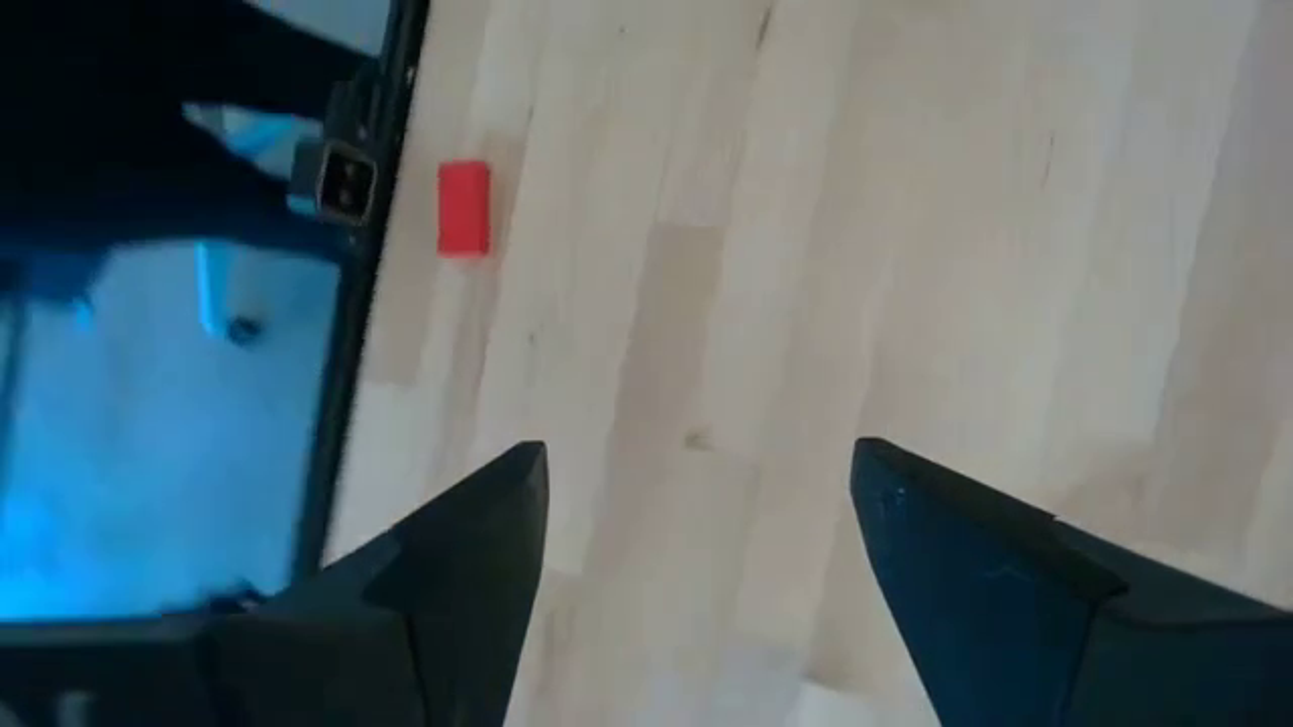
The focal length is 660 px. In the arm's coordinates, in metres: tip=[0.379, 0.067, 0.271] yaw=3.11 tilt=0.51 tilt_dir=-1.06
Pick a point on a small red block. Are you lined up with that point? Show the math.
Small red block: at (465, 174)
Spot straight below the gripper: (800, 424)
Offset right in the image ≈ -0.213 m
Offset up in the image ≈ 0.164 m
Image right, in the arm's axes = (cos(yaw), sin(yaw)) = (cos(3.11), sin(3.11)) = (-1.000, 0.032)
Image up, in the arm's axes = (-sin(yaw), cos(yaw)) = (-0.032, -1.000)
Move = offset right * image right + offset up * image up = -0.213 * (-1.000, 0.032) + 0.164 * (-0.032, -1.000) = (0.208, -0.171) m
Target = tip + move = (0.379, 0.067) + (0.208, -0.171) = (0.587, -0.104) m
Length of the move = sqrt(0.208^2 + (-0.171)^2) = 0.269 m
Lined up (within 0.02 m)? 0.269 >= 0.02, so no
